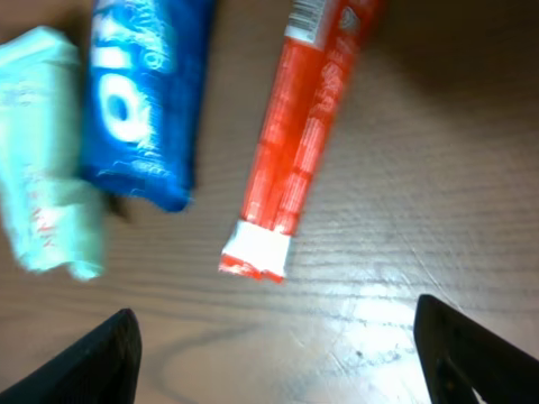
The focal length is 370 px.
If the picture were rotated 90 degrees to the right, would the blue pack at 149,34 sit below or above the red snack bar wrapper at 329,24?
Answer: Above
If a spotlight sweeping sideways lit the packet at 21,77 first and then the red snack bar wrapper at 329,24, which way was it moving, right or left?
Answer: Right
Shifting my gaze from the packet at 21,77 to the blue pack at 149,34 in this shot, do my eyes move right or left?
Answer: Right
